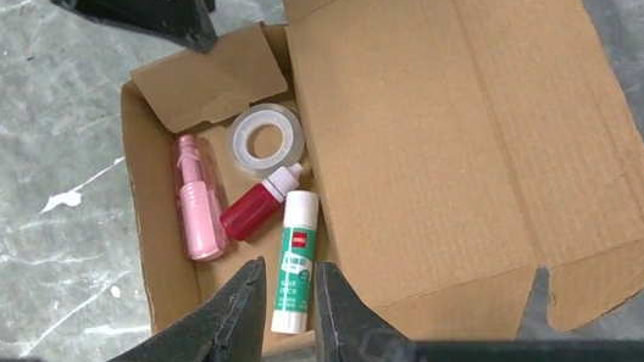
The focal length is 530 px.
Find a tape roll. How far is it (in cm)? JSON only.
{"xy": [267, 113], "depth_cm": 34.5}
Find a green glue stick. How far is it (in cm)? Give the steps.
Pixel: (303, 201)
Edges: (288, 333), (305, 191)
Span in pixels = √((305 − 288)² + (333 − 191)²) = 143 px
True span ≈ 8.0 cm
Depth = focal length × true span ÷ span in pixels = 530 × 8.0 ÷ 143 = 29.7 cm
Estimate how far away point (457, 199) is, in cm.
23.4
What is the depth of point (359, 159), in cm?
26.5
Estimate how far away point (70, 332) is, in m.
0.349
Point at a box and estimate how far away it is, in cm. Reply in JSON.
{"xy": [443, 76], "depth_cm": 24.9}
